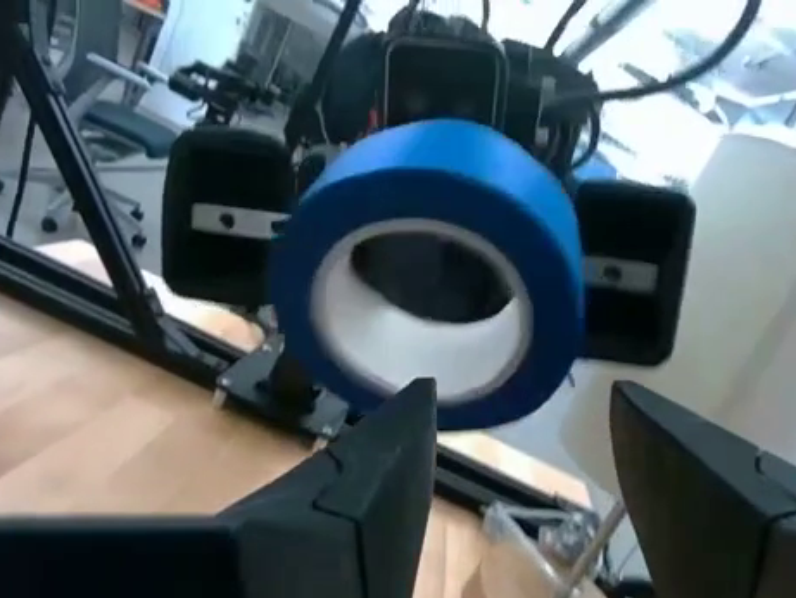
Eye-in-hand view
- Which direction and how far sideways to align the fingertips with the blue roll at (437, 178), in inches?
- I'd say 0.7 inches left.
